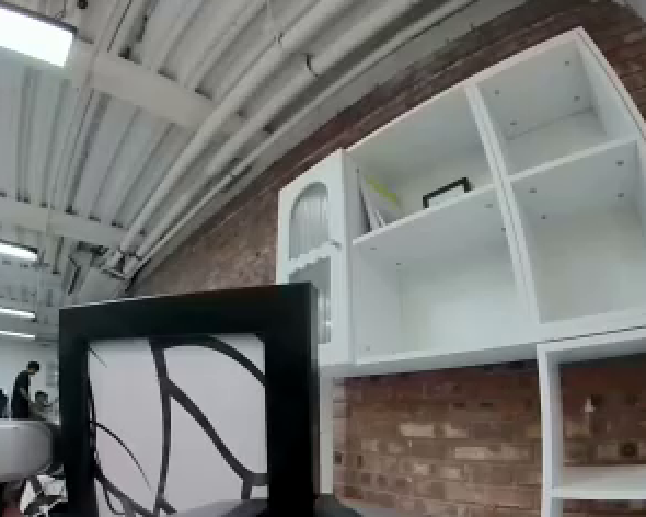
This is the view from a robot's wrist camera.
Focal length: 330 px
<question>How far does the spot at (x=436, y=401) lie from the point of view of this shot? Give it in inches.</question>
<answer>34.2</answer>
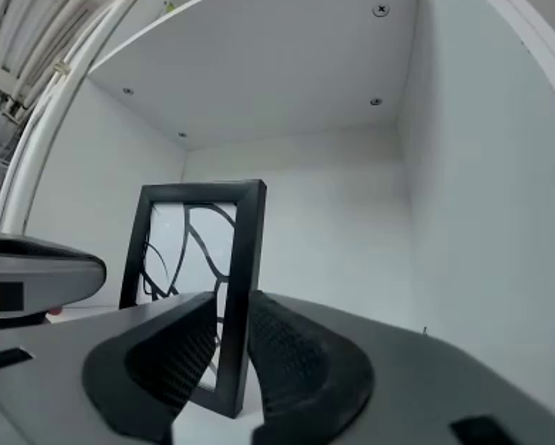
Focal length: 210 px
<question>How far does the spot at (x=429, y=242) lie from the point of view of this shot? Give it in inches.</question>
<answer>8.3</answer>
